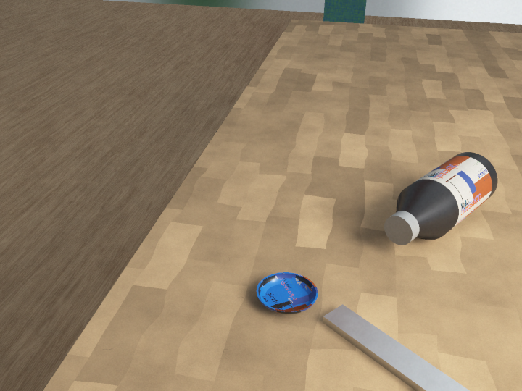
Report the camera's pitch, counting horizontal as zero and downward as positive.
around 29 degrees
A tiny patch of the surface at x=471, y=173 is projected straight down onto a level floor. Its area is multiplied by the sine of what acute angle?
around 60 degrees
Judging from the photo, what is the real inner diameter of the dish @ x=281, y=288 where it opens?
around 0.050 meters
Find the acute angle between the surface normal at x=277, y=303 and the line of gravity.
around 0 degrees
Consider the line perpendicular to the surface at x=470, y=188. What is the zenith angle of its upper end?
around 52 degrees
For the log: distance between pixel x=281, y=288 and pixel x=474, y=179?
around 0.239 meters
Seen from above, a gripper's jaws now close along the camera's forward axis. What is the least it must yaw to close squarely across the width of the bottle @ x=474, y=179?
around 47 degrees
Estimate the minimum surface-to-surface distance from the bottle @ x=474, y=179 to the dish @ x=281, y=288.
around 0.097 meters
